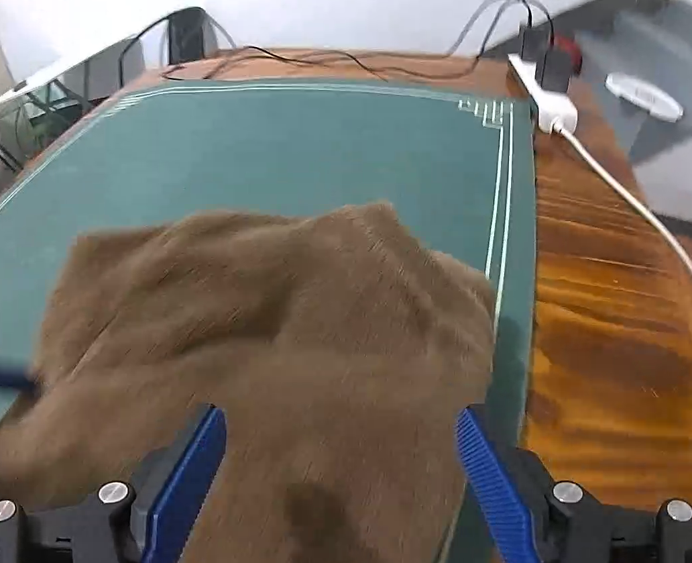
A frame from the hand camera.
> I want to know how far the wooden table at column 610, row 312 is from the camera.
~28.2cm.
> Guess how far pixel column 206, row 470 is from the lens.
~9.1cm.
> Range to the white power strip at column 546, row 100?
~47.6cm.
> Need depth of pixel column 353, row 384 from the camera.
~17.0cm.
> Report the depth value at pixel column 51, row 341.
~18.4cm.
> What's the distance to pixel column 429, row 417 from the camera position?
~16.3cm.
